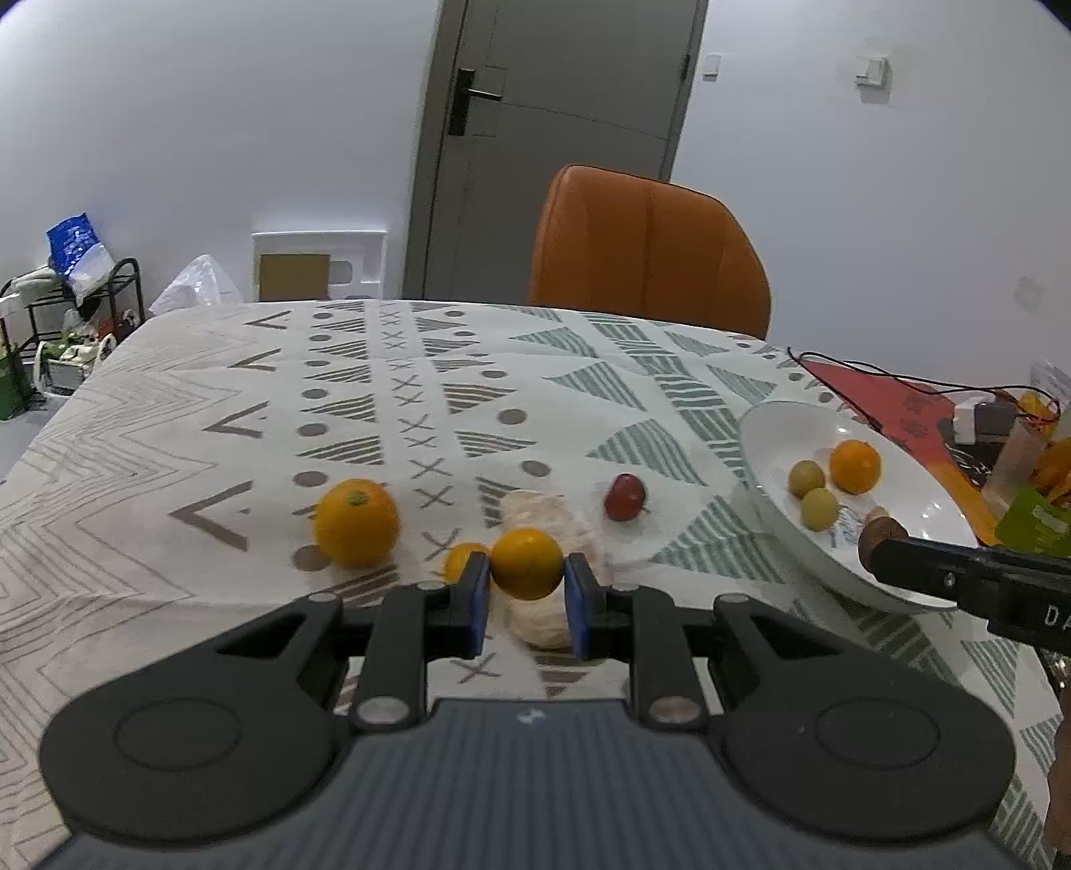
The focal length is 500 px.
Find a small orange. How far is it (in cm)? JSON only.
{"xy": [853, 463], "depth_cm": 30.7}
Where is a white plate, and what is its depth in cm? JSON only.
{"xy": [778, 433], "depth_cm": 32.9}
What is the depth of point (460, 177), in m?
1.434
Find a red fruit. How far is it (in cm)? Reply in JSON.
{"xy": [626, 496], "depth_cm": 25.6}
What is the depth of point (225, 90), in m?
1.029
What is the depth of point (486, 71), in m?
1.236
